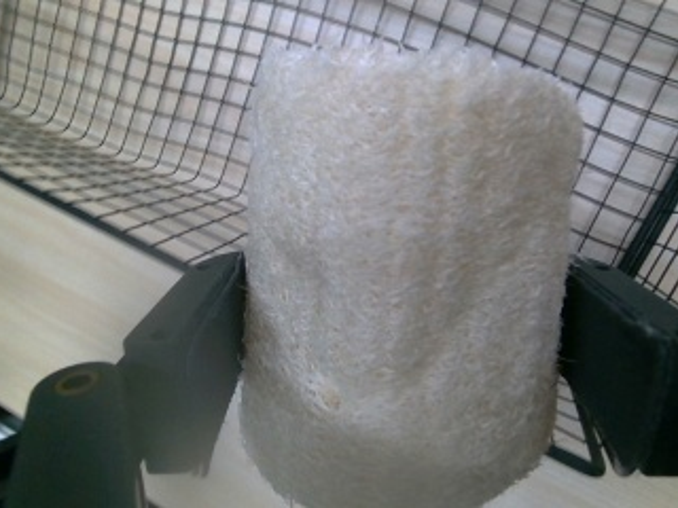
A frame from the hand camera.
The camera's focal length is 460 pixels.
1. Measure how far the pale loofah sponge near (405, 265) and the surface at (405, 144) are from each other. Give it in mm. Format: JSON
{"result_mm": 18}
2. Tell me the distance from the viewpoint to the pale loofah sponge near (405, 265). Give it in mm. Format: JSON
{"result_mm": 69}
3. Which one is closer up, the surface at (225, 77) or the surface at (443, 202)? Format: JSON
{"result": "surface at (443, 202)"}
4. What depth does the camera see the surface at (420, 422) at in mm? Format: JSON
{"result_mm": 75}
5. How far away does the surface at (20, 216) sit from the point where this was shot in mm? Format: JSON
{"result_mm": 295}
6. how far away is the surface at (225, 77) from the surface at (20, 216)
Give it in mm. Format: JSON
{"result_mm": 171}
